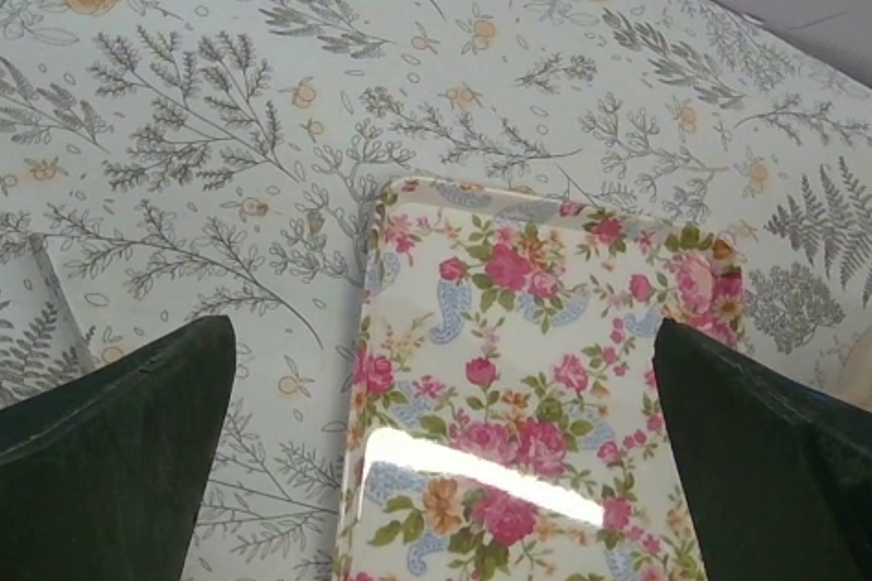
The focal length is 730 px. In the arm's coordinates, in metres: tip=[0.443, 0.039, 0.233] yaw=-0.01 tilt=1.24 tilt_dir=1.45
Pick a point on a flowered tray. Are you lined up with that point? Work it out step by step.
Flowered tray: pixel (517, 548)
Going straight down, the gripper lands at: (314, 431)
Error right in the picture ~ 0.101 m
Error up in the picture ~ -0.052 m
Picture right, in the arm's axes = (cos(yaw), sin(yaw)) = (cos(-0.01), sin(-0.01)) = (1.000, -0.010)
Picture up, in the arm's axes = (-sin(yaw), cos(yaw)) = (0.010, 1.000)
Move = error right * picture right + error up * picture up = 0.101 * (1.000, -0.010) + (-0.052) * (0.010, 1.000) = (0.100, -0.053) m
New position = tip + move = (0.443, 0.039) + (0.100, -0.053) = (0.543, -0.014) m
Length of the move = sqrt(0.100**2 + (-0.053)**2) = 0.113 m
Lined up (within 0.02 m)? 0.113 >= 0.02, so no
